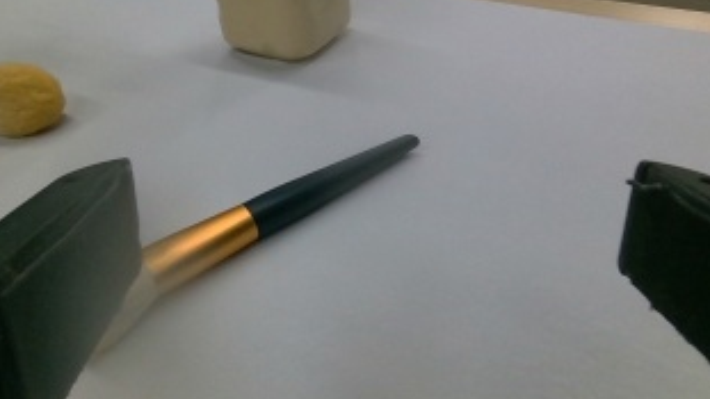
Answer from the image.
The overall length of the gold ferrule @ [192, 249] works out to 0.04 m.
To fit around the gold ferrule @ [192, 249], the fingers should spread 0.02 m.
